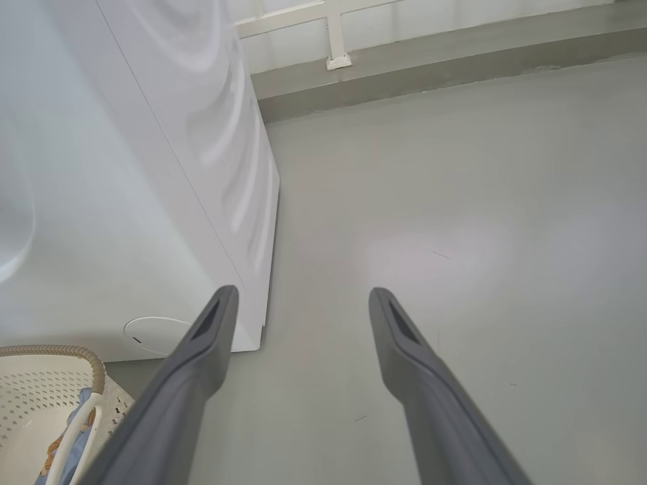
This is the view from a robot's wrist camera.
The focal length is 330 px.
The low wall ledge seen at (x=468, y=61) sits 0.84 metres from the camera.
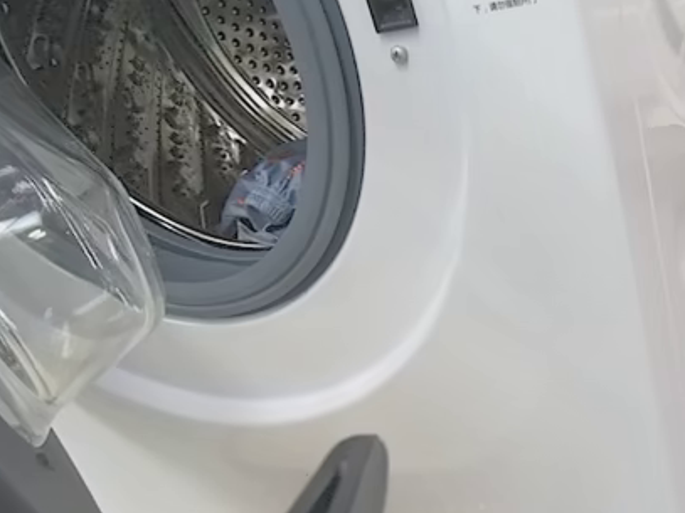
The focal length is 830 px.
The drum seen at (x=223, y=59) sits 0.76 metres from the camera.
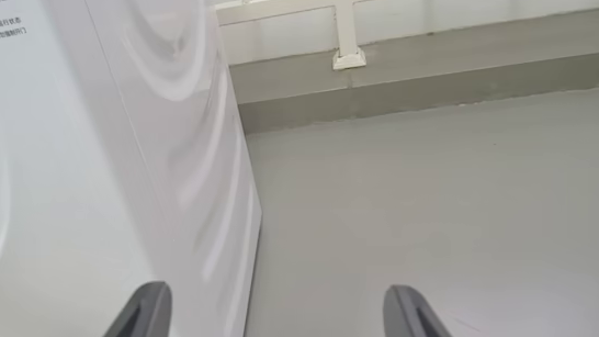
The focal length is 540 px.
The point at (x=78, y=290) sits 0.41 metres from the camera.
